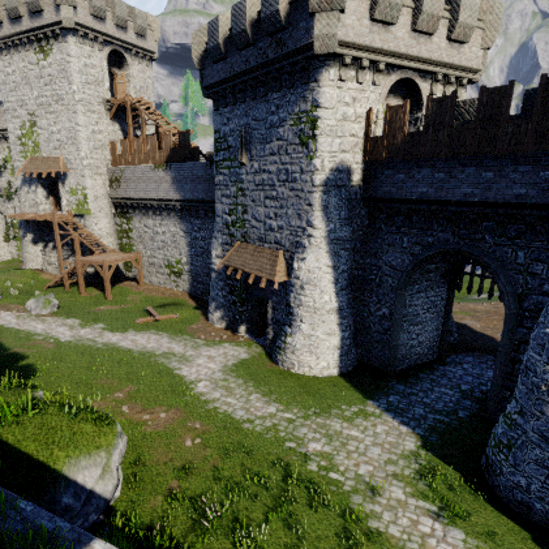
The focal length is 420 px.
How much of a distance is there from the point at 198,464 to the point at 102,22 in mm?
37094

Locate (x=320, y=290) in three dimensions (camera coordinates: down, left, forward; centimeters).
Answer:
(84, -207, 2002)

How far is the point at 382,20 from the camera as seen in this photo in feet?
61.5

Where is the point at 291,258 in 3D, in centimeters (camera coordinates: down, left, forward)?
(-67, -76, 2135)

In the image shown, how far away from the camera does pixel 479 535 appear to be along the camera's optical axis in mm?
11121

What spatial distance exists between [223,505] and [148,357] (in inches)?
477

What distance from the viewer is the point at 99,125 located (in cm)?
3696

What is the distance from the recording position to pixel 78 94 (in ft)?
115

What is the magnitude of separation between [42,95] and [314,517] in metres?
39.4

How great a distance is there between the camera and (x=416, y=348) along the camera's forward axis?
866 inches

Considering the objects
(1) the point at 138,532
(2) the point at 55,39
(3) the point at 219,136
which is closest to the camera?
(1) the point at 138,532

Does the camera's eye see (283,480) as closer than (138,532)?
No

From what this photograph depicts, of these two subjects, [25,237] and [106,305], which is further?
[25,237]

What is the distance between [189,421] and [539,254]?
14.1 m

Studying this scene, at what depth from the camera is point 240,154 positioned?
2384 cm

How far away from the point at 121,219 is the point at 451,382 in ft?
102

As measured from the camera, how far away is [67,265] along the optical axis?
3656cm

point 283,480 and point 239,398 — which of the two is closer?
point 283,480

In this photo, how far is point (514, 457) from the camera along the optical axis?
1241 cm

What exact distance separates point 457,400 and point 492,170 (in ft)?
31.5

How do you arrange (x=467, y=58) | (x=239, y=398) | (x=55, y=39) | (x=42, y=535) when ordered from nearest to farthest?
(x=42, y=535) < (x=239, y=398) < (x=467, y=58) < (x=55, y=39)

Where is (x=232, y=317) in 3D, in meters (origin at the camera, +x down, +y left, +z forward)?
(2.91, 2.81, 26.99)

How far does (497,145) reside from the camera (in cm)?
1566
